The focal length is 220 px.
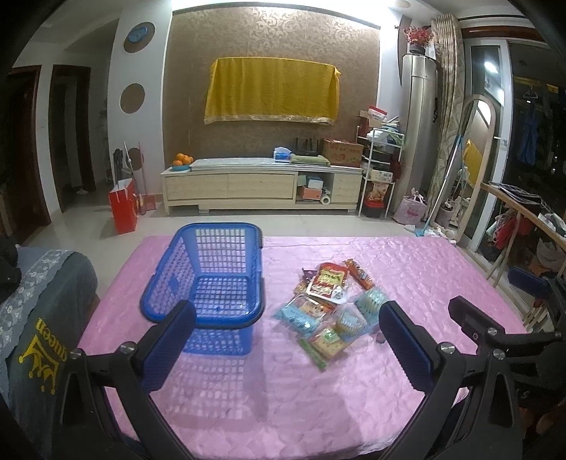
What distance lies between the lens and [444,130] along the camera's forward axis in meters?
1.464

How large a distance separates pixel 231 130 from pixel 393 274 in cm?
179.7

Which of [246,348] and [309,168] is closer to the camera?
[246,348]

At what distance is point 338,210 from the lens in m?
1.941

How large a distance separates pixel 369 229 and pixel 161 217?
69.81 inches

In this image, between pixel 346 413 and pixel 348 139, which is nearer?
pixel 346 413

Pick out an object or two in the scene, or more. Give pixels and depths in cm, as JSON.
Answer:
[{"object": "narrow green packet", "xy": [311, 352], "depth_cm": 33.2}, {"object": "desk", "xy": [407, 255], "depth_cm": 61.7}, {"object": "blue basket", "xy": [209, 272], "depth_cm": 48.6}]

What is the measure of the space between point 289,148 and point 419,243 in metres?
1.550

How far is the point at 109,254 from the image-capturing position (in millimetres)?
1158

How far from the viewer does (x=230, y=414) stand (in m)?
0.226

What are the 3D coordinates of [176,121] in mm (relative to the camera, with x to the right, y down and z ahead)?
(-1022, -1074, 1615)

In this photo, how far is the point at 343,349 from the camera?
1.107 ft

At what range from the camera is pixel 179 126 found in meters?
1.642

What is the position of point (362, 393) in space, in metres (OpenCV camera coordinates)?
(0.120, 0.248, 0.263)

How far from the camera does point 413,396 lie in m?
0.243

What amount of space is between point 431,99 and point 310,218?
1.672m

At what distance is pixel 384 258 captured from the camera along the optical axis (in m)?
0.598

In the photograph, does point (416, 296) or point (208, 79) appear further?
point (208, 79)
